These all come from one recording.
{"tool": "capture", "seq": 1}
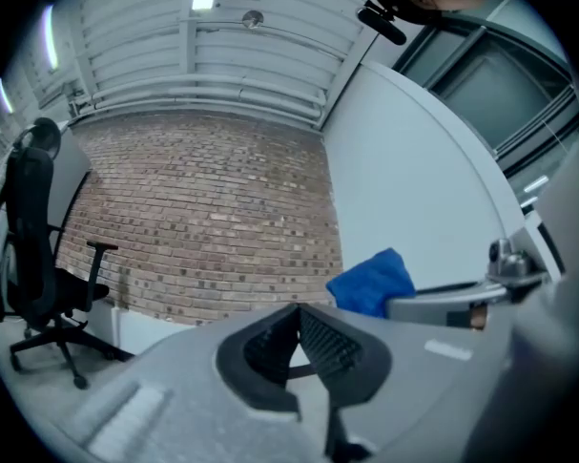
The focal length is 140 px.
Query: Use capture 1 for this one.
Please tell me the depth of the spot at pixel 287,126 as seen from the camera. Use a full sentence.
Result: The range from the camera to the spot at pixel 287,126 is 1568 mm.
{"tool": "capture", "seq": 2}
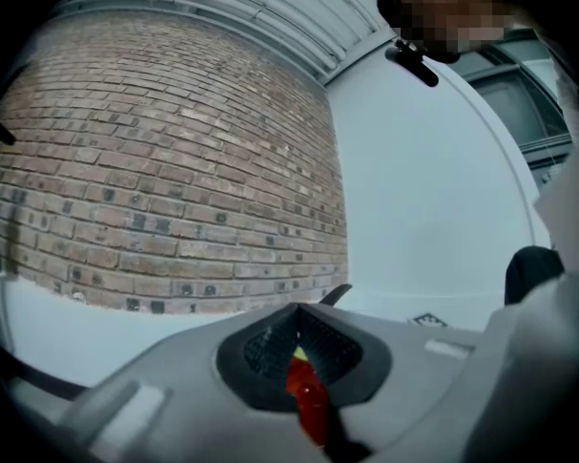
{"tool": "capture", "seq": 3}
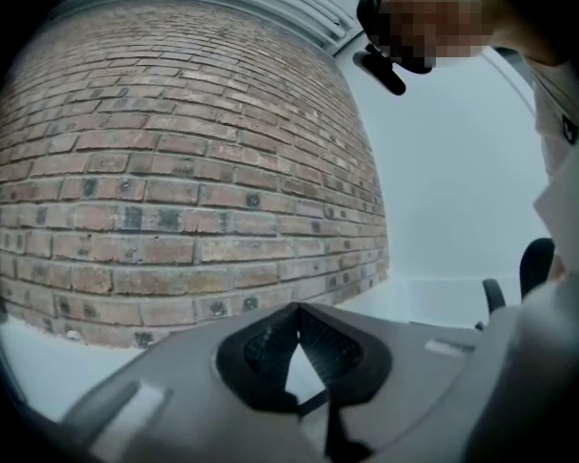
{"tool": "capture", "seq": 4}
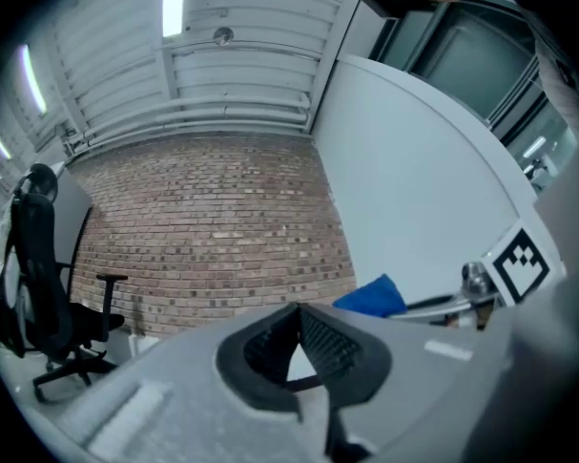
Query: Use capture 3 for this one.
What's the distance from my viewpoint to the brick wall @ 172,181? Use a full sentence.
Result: Measured from the camera, the brick wall @ 172,181 is 239 mm away.
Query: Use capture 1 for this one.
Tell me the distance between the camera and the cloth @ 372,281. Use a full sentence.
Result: The depth of the cloth @ 372,281 is 130 mm.
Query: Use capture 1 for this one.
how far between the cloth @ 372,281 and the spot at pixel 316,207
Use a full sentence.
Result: The distance separating the cloth @ 372,281 and the spot at pixel 316,207 is roughly 1154 mm.
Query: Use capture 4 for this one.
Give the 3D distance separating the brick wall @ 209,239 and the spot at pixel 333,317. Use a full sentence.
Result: The actual distance between the brick wall @ 209,239 and the spot at pixel 333,317 is close to 1038 mm.
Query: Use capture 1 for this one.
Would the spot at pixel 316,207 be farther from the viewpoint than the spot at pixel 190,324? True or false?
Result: True.
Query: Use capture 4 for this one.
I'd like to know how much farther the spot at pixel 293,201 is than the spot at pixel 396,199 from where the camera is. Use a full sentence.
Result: Relative to the spot at pixel 396,199, the spot at pixel 293,201 is further back by 477 mm.
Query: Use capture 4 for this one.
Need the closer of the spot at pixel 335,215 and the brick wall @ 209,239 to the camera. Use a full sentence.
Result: Of the two, the spot at pixel 335,215 and the brick wall @ 209,239, the one nearest the camera is the brick wall @ 209,239.
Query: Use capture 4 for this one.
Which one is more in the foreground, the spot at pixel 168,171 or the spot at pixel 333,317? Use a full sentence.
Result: Between the spot at pixel 168,171 and the spot at pixel 333,317, the lens is nearest to the spot at pixel 333,317.
